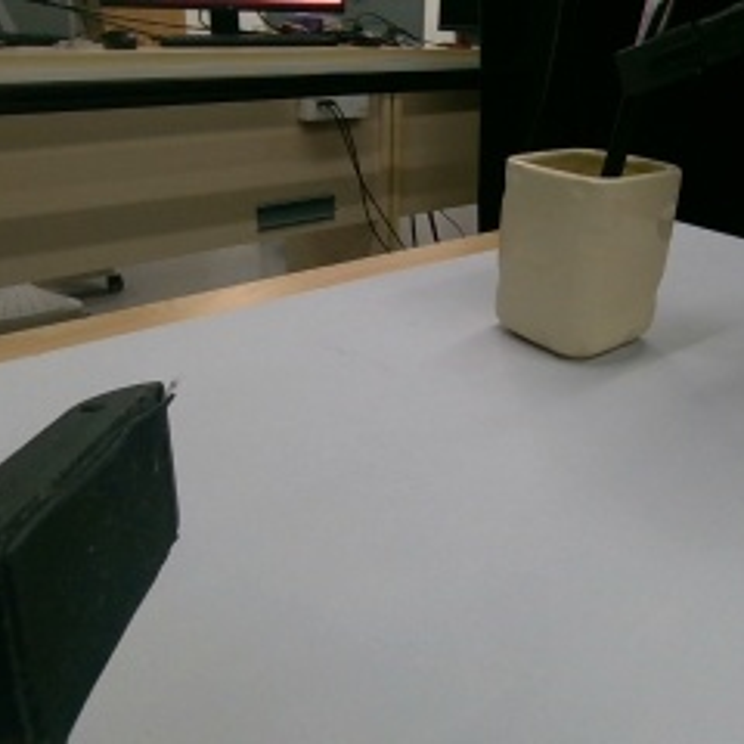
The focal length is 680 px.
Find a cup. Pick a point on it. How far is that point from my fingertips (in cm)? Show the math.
Where the fingertips would meet: at (455, 416), depth ≈ 11.4 cm
Cup: at (587, 224), depth ≈ 36.1 cm
Forward = object depth - fingertip depth = 36.1 - 11.4 = 24.7 cm
Right of the fingertips ≈ 9.2 cm
Down from the fingertips ≈ -8.7 cm
Distance = sqrt(forward^2 + right^2 + down^2) = sqrt(24.7^2 + 9.2^2 + (-8.7)^2) = 27.8 cm
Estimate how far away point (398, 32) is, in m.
1.888
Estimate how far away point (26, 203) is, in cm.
130.1
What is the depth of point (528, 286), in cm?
40.1
